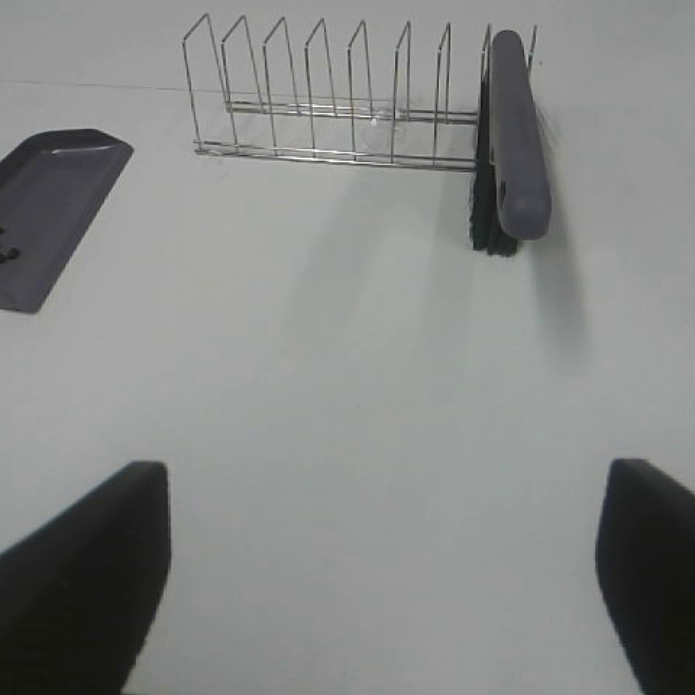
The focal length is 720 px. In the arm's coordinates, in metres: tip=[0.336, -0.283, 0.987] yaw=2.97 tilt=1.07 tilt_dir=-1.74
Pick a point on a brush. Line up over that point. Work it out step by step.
Brush: at (510, 191)
Going straight down, the gripper lands: below the picture
Error right in the picture ≈ 0.073 m
Error up in the picture ≈ 0.249 m
Picture right, in the arm's axes = (cos(yaw), sin(yaw)) = (cos(2.97), sin(2.97)) = (-0.985, 0.171)
Picture up, in the arm's axes = (-sin(yaw), cos(yaw)) = (-0.171, -0.985)
Move = error right * picture right + error up * picture up = 0.073 * (-0.985, 0.171) + 0.249 * (-0.171, -0.985) = (-0.114, -0.233) m
Goal = tip + move = (0.336, -0.283) + (-0.114, -0.233) = (0.222, -0.516) m
Distance to move = sqrt((-0.114)^2 + (-0.233)^2) = 0.259 m
Lined up before the move (within 0.02 m)? 0.259 >= 0.02, so no
